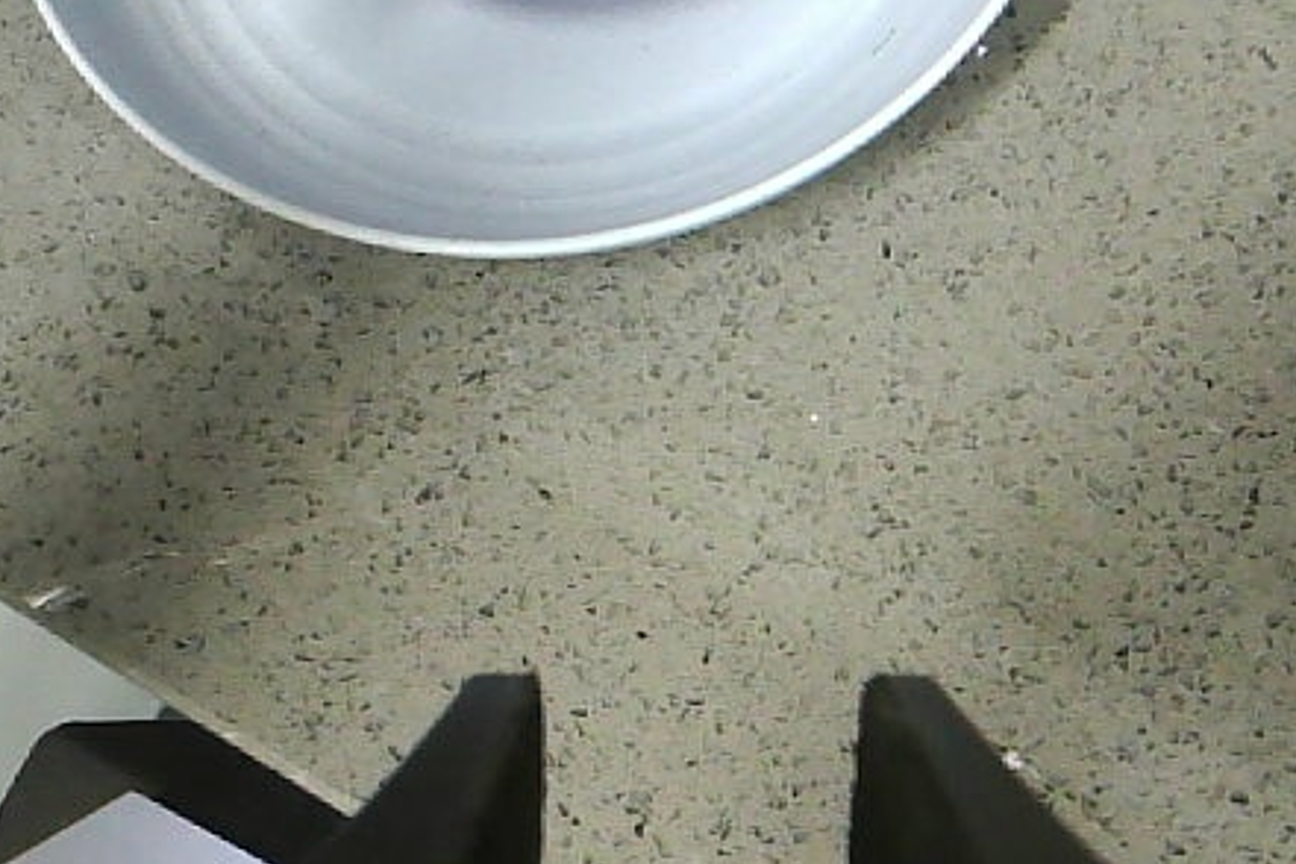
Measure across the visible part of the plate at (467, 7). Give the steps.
Real size ≈ 18.1 cm
Opposite edges: (42, 7), (1000, 7)
Size in the image = 1000 − 42 = 958 px
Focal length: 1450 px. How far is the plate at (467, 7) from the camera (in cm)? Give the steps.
Distance = focal length × real size / size in the image = 1450 × 18.1 / 958 = 27.4 cm
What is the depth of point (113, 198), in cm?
30.0
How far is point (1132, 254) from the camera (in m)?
0.281
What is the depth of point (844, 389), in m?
0.276
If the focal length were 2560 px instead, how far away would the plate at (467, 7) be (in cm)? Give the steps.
Distance = focal length × real size / size in the image = 2560 × 18.1 / 958 = 48.4 cm
